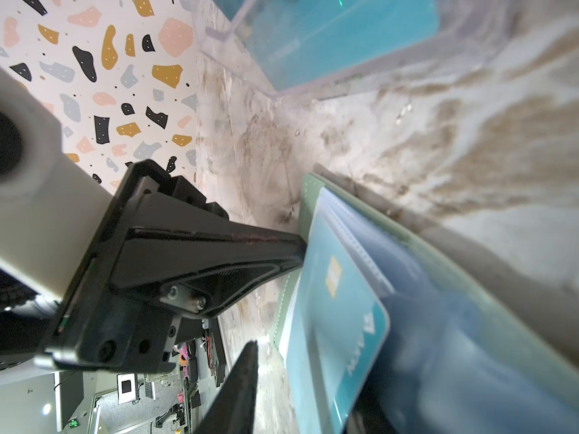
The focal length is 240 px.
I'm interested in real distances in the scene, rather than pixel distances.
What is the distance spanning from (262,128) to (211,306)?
111 mm

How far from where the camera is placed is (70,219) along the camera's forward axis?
0.343ft

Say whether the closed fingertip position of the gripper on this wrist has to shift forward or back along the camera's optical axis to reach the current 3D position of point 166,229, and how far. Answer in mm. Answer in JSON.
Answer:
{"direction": "forward", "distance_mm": 18}

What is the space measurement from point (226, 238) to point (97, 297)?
54 mm

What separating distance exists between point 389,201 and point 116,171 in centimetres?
63.0

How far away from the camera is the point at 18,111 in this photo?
7.6 centimetres

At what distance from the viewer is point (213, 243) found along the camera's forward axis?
4.28 inches

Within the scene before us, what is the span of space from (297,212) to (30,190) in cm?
10.3

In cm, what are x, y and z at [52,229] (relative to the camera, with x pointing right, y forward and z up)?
(-9.3, 9.7, -0.4)

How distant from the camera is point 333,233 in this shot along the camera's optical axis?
0.083 meters

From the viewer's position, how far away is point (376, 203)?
81 mm

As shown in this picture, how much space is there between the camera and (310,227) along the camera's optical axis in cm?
11.0

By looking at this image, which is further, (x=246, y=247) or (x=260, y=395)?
(x=260, y=395)

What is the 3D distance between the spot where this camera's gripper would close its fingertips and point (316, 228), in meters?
0.046

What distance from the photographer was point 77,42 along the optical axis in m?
0.417

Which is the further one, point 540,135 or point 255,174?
point 255,174

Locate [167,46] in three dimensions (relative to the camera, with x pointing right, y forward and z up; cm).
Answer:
(-23.1, 46.1, 30.2)

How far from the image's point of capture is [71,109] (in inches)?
18.13

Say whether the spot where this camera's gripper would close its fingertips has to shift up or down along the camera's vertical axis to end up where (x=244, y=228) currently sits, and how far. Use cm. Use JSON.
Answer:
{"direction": "up", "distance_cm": 4.4}

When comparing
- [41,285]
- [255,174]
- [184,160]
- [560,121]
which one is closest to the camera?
[560,121]

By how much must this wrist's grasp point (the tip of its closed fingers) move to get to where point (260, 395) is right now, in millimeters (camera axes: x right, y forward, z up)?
(-25, 112, -92)

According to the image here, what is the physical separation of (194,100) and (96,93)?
0.563 feet

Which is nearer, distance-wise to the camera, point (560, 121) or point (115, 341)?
point (560, 121)

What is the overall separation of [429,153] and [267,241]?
7.0cm

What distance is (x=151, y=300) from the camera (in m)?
0.111

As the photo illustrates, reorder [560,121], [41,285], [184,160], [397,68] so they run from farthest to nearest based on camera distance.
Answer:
1. [184,160]
2. [41,285]
3. [397,68]
4. [560,121]

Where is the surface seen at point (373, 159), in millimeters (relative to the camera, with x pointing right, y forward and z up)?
(28, 81, 18)
